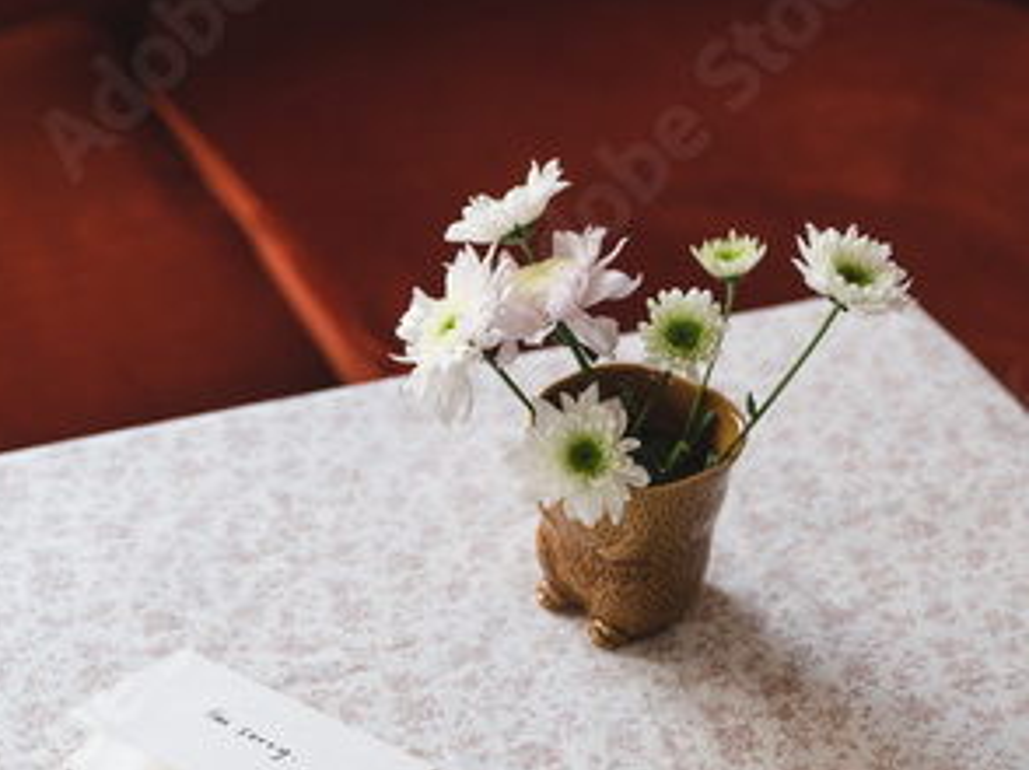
[request] Give the true size of the gold textured vase at (x=649, y=526) along its longest axis. (Unit: centimeters)
[reply] The object referred to as the gold textured vase at (x=649, y=526) is roughly 10.0 cm long.
[request] How far off is the gold textured vase at (x=649, y=526) from whoever took this picture? (Unit: centimeters)
[reply] The gold textured vase at (x=649, y=526) appears at a camera distance of 99.3 cm.
[request] The bouquet of flowers at (x=565, y=316) is how far from the folded white card at (x=246, y=768)? (Unit: centimeters)
[reply] The folded white card at (x=246, y=768) and the bouquet of flowers at (x=565, y=316) sit about 19.4 cm from each other.
